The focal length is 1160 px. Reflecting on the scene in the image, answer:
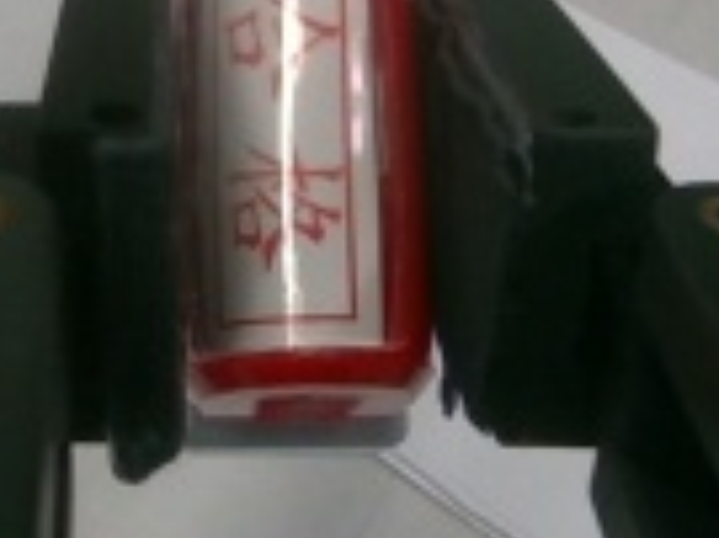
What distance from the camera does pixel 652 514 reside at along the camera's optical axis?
0.083 meters

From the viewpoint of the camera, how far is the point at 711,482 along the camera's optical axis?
7.9cm

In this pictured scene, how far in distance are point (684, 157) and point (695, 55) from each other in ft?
0.089

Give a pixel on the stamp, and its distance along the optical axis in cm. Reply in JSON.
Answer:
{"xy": [300, 157], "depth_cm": 10.1}

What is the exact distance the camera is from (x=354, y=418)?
10.8 cm

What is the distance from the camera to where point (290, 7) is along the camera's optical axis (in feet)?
0.339

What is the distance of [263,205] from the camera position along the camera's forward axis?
101 mm

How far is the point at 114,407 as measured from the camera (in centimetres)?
9.0

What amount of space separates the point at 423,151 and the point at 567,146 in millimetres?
25

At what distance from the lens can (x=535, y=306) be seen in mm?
90

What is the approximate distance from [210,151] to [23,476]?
50mm

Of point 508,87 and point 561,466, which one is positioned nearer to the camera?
point 508,87

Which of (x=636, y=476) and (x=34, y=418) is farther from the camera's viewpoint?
(x=636, y=476)

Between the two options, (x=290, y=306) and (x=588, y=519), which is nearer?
(x=290, y=306)

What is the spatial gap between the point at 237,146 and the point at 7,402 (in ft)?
0.147

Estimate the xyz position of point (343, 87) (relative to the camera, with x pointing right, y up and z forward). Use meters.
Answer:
(-0.002, 0.016, 0.103)

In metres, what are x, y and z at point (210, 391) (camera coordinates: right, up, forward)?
(-0.013, -0.011, 0.103)

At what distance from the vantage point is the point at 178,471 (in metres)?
0.200
